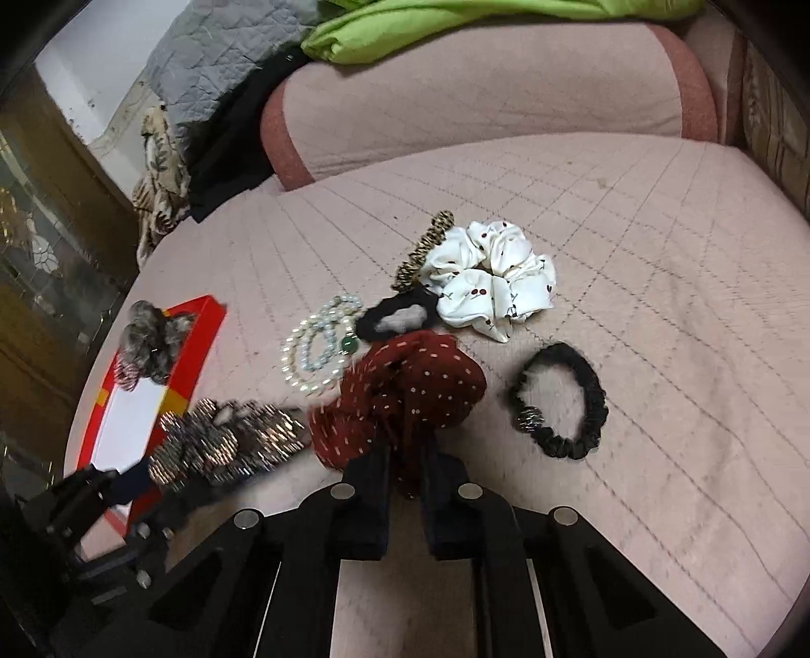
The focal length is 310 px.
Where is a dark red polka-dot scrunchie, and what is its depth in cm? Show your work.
Pixel: (414, 382)
Edges: (340, 469), (456, 345)
Apparent size = sqrt((456 - 340)^2 + (469 - 345)^2) = 170 px
Actual size ≈ 7.4 cm
Depth = focal length * actual size / apparent size = 310 * 7.4 / 170 = 13.5 cm
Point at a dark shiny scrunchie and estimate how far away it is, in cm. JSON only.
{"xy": [530, 421], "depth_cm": 14.3}
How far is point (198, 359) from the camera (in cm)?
26.4
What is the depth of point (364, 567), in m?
0.131
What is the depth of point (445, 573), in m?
0.118
